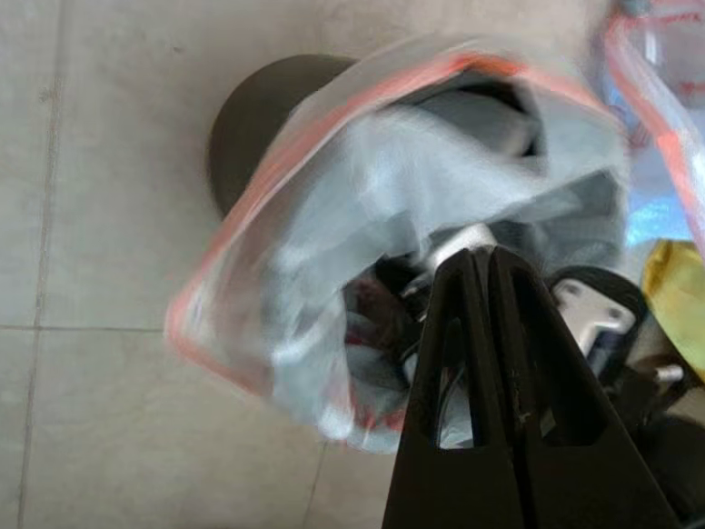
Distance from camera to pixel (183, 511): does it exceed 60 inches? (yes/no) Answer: no
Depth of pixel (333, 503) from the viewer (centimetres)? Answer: 77.4 centimetres
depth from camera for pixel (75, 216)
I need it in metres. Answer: 0.525 metres
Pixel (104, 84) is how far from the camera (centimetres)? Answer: 49.8 centimetres
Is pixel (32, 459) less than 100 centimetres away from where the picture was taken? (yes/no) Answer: yes
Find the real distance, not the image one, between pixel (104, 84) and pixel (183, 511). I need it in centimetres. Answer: 45.3 centimetres
